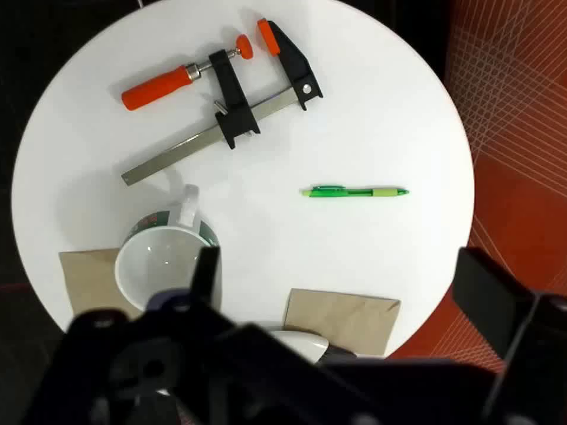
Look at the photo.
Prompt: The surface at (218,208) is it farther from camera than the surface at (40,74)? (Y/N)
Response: N

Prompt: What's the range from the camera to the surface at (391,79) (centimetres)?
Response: 52 cm

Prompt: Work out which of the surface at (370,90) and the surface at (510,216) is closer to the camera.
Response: the surface at (370,90)

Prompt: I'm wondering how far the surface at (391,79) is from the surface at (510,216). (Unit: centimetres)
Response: 57 cm

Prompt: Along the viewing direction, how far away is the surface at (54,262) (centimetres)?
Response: 56 cm

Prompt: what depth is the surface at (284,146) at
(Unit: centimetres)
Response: 53 cm

